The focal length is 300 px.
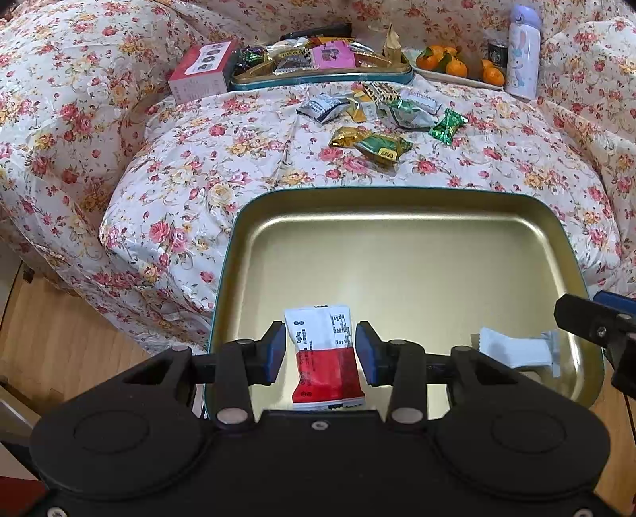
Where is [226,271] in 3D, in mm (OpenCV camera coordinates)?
(-70, 9, 213)

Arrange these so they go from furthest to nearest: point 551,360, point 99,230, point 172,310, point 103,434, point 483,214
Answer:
point 172,310
point 99,230
point 483,214
point 551,360
point 103,434

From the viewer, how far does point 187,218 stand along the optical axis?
0.285 metres

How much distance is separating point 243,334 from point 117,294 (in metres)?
0.291

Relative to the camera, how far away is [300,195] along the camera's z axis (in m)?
0.259

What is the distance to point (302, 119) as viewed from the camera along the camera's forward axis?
37.0cm

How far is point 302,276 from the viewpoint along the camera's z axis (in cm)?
24.5

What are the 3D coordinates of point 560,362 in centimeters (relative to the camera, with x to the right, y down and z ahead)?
(20.7, 8.9, 18.2)

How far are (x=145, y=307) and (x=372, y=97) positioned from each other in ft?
1.510

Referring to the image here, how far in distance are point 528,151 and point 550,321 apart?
0.251 metres

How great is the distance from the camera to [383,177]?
303 mm

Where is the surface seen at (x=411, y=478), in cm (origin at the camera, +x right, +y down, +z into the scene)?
(1.7, 4.0, 4.2)

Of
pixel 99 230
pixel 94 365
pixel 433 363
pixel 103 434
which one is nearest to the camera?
pixel 103 434

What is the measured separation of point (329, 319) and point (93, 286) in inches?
16.71

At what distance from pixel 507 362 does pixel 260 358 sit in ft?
0.593

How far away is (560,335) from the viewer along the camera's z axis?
19.6 centimetres

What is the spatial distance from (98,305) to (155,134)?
31.8 centimetres

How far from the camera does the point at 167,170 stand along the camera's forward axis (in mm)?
334

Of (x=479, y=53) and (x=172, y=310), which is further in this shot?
(x=479, y=53)

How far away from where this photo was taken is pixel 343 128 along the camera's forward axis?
32.7 centimetres

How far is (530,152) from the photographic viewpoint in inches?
12.57

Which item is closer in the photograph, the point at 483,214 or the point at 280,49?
the point at 483,214

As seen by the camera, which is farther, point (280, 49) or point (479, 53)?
point (479, 53)
